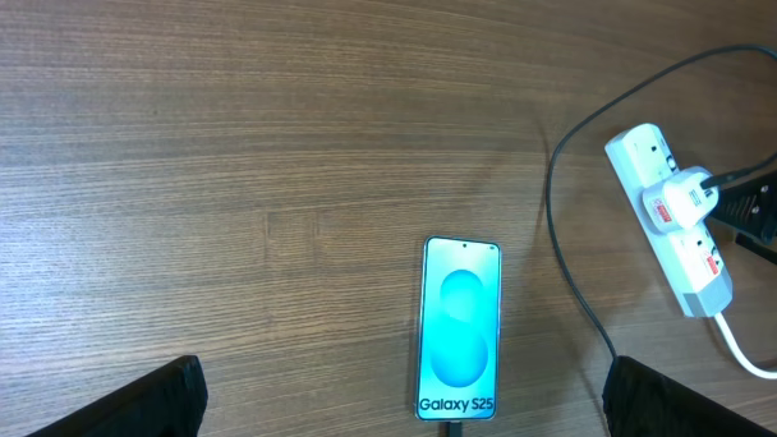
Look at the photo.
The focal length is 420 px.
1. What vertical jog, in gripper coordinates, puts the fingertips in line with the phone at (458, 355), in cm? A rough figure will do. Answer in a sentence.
The up/down move of the end effector in its own frame that lines it up with the phone at (458, 355) is 17 cm down.
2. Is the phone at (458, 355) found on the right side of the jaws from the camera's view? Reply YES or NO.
YES
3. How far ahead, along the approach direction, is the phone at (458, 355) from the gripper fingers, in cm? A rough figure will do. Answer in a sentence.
Moving straight along its axis, the tool tip reaches the level of the phone at (458, 355) after 19 cm.
